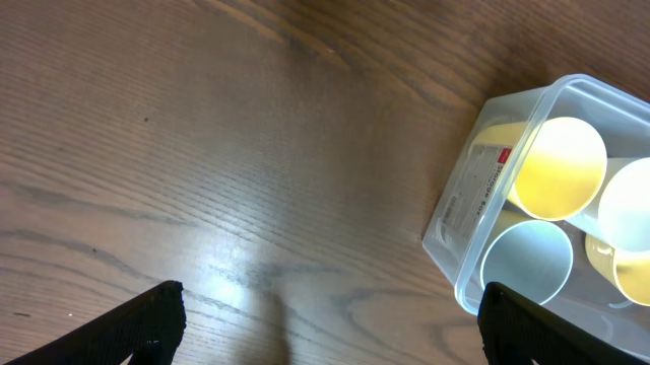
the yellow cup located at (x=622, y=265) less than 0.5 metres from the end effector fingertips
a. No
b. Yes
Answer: b.
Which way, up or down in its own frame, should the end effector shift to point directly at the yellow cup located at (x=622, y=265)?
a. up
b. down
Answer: b.
